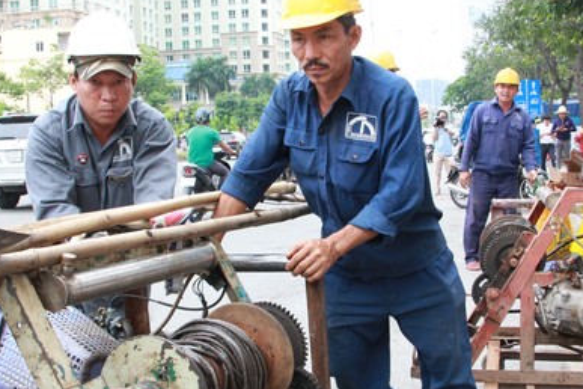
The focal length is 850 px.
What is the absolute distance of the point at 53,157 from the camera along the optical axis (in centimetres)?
336

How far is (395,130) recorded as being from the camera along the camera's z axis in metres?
2.94

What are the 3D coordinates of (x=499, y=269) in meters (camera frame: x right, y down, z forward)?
(1.26, 0.45, 5.15)

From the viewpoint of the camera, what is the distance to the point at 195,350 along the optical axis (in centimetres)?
228

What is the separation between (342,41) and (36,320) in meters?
1.44

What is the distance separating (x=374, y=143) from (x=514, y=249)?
200 centimetres

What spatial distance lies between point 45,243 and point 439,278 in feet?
5.31

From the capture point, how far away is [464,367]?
10.9 feet

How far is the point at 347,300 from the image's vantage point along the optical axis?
10.8 feet

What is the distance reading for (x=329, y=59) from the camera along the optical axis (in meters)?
2.89

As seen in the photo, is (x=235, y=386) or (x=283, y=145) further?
(x=283, y=145)

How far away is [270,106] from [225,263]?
0.80 m

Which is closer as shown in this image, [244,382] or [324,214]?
[244,382]

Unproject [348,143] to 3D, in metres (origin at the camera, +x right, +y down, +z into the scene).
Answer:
(0.20, -0.18, 3.03)

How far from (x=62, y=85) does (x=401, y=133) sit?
64.5m

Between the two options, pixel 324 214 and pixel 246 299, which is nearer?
pixel 246 299

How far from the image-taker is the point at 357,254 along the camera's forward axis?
314 cm

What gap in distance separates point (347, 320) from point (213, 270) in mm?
736

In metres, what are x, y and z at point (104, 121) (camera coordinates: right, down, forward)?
(-0.72, -0.28, 3.33)

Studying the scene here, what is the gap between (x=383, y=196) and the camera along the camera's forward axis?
285 cm

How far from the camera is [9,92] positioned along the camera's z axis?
197ft
